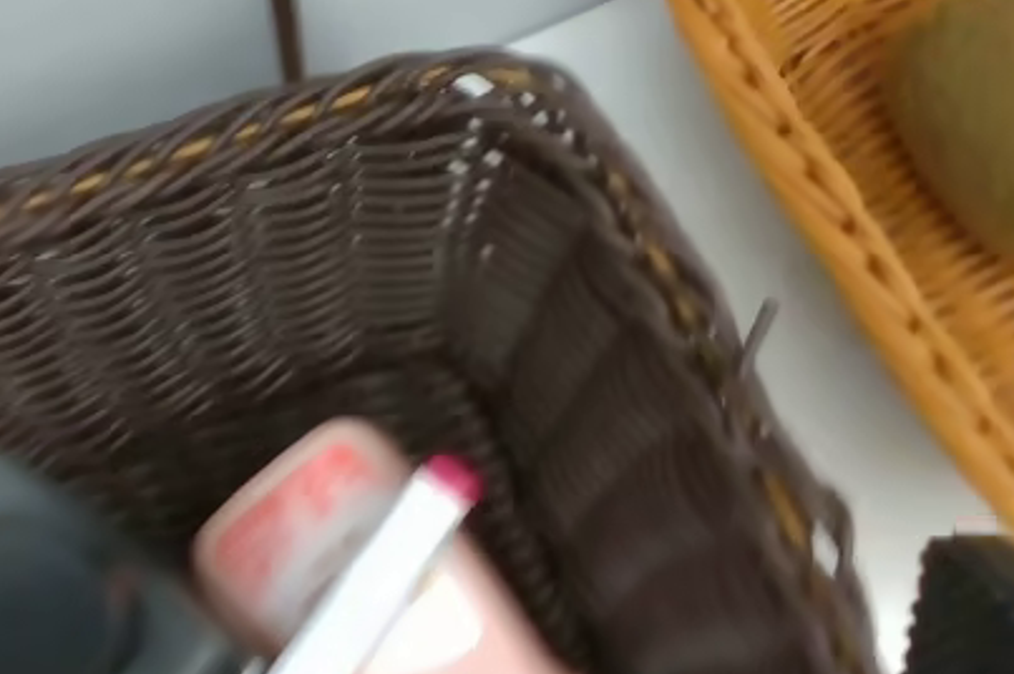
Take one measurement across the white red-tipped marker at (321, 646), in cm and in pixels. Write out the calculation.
Physical size ≈ 1.6 cm
Opposite edges: (297, 629), (358, 673)
Apparent size = sqrt((358 - 297)^2 + (673 - 629)^2) = 75 px
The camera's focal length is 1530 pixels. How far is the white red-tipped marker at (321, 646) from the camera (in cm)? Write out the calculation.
Distance from the camera = focal length * physical size / apparent size = 1530 * 1.6 / 75 = 32.6 cm
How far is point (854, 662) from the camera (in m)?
0.281
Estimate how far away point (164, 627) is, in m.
0.272
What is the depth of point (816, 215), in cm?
34.3
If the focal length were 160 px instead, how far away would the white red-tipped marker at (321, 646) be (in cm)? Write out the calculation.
Distance from the camera = focal length * physical size / apparent size = 160 * 1.6 / 75 = 3.4 cm
